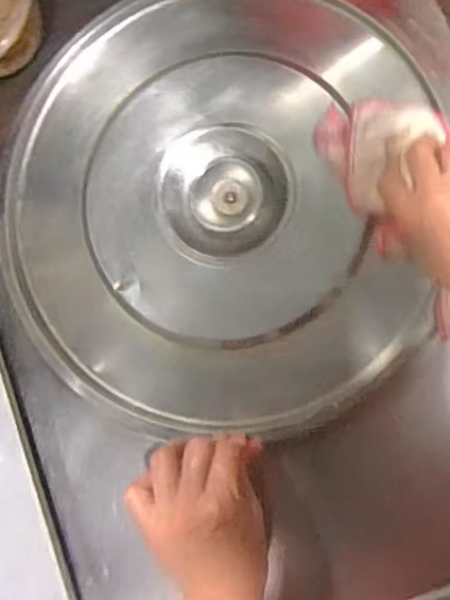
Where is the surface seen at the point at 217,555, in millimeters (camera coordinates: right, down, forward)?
(0, 166, 446)

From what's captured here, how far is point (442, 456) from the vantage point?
1.678ft

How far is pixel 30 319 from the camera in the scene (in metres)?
0.577

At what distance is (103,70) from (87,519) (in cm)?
38.5

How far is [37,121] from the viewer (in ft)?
1.853

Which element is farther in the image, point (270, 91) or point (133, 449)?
point (133, 449)

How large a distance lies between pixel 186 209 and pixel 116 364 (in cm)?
15.1

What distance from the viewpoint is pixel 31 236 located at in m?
0.576

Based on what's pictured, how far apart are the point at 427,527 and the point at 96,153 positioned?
42.3 centimetres

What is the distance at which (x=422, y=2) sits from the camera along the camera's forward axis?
488mm

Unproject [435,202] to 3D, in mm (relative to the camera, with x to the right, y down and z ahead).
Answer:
(150, -70, 411)

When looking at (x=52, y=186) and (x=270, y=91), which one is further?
(x=52, y=186)

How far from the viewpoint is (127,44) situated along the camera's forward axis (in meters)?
0.542

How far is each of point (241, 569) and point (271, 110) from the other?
35.0cm

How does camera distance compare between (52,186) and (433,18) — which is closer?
(433,18)

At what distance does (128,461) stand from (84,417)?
2.26 inches

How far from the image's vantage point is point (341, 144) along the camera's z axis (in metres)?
0.489

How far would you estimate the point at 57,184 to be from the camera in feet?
1.888

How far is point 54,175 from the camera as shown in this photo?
0.574 meters

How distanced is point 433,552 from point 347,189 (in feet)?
0.996

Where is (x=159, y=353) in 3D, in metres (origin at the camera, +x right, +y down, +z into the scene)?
(-0.052, 0.042, 0.576)
